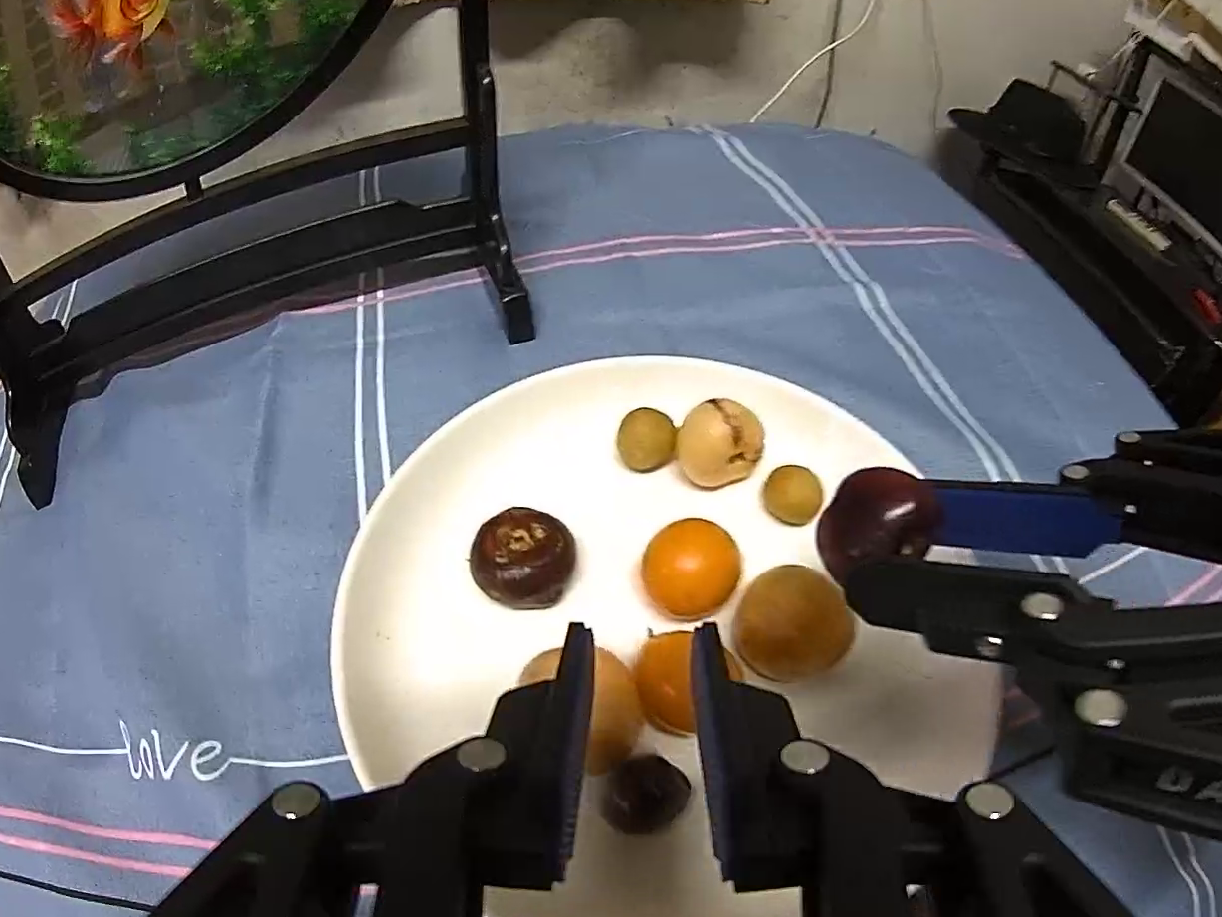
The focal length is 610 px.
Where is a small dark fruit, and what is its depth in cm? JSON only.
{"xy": [525, 555], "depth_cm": 22.3}
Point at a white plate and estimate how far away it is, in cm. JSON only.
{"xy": [426, 653], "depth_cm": 21.2}
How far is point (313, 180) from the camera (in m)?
0.273
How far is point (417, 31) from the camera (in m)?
0.681
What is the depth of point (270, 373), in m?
0.304
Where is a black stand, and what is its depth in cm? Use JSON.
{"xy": [331, 249], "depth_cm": 31.3}
